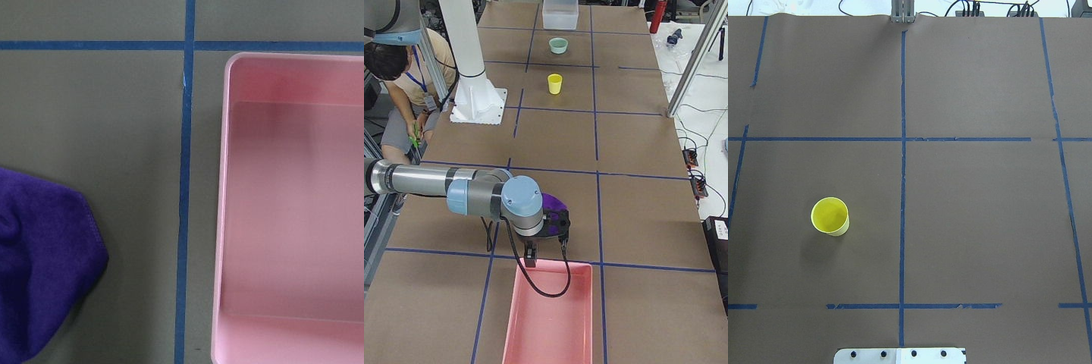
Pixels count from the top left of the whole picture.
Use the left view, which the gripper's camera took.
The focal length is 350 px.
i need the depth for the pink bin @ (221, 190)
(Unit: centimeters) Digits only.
26.3

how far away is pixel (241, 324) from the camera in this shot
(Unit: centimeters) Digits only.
35.1

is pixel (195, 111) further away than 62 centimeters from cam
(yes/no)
No

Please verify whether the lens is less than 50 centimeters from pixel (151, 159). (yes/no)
Yes

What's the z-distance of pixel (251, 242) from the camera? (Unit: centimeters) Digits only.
35.9

